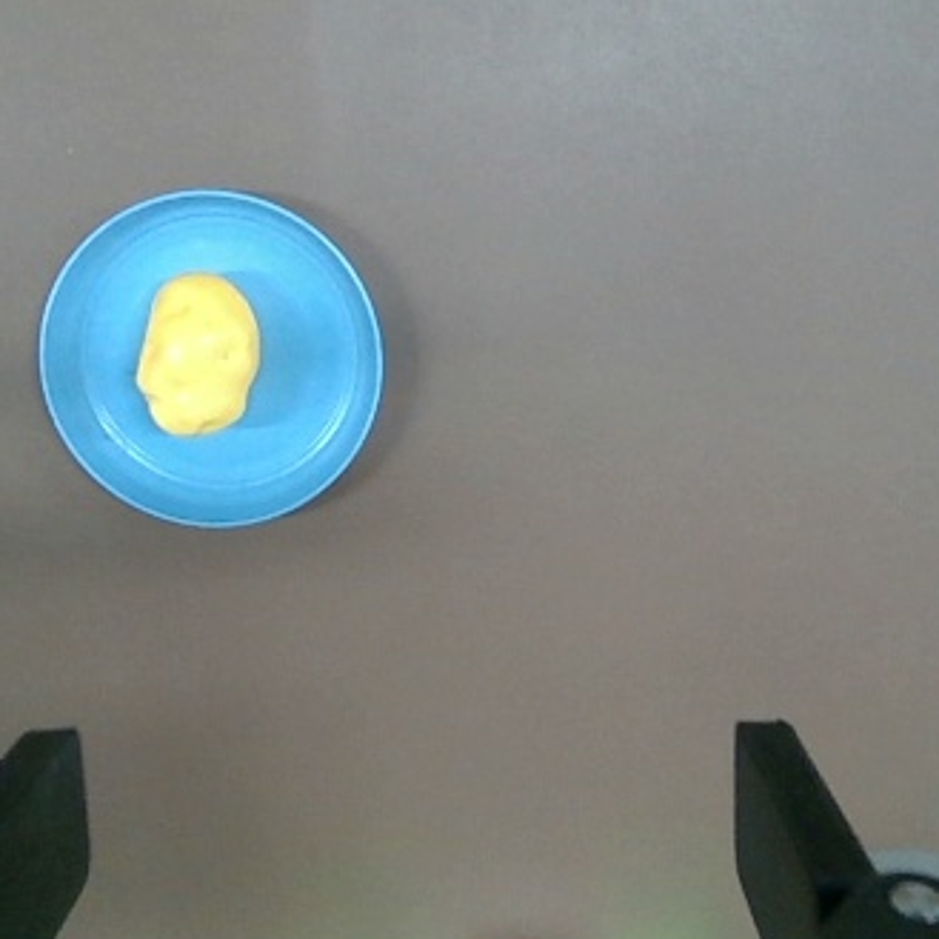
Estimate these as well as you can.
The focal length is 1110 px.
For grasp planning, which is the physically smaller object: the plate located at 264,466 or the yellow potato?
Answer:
The yellow potato.
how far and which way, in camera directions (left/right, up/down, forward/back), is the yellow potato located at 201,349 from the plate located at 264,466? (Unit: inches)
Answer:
Left 0.8 inches, then up 2.8 inches, then back 2.6 inches.
